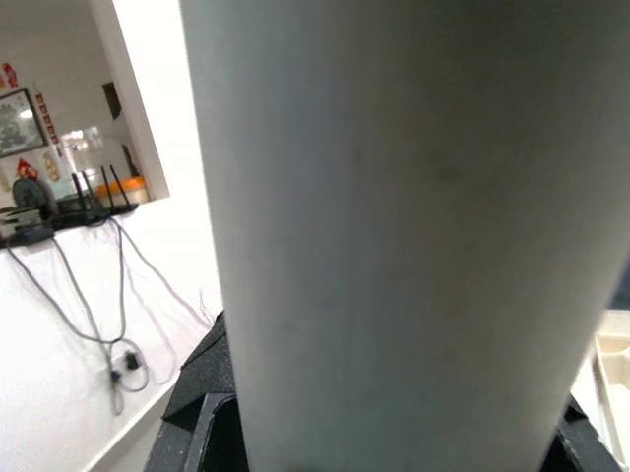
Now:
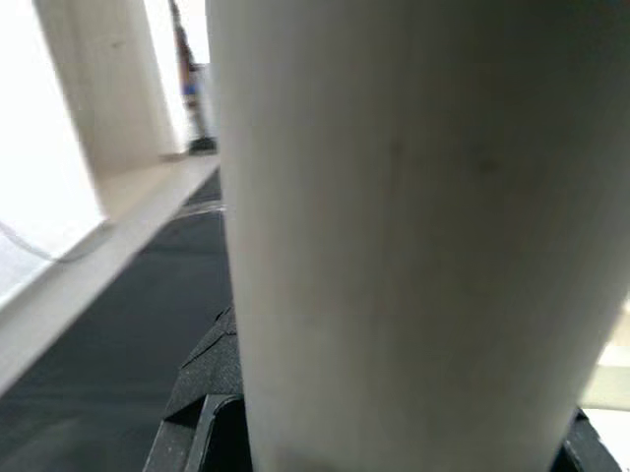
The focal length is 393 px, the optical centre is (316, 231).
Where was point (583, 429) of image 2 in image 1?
on the gripper
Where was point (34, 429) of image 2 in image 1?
out of view
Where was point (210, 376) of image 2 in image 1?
on the gripper
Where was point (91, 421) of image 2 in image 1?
out of view
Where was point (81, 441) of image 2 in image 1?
out of view
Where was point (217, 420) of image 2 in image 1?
on the gripper
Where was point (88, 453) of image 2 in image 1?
out of view
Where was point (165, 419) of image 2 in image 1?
on the gripper
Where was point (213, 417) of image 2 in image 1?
on the gripper
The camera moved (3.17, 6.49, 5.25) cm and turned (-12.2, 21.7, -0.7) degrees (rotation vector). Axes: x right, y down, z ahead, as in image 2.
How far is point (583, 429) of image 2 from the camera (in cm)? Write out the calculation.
In image 1: it moves with the camera, so can't triangulate
Depth by eye ≈ 6.4 cm
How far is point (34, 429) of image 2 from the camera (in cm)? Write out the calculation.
In image 1: out of view, so can't triangulate
Depth by eye ≈ 26.9 cm
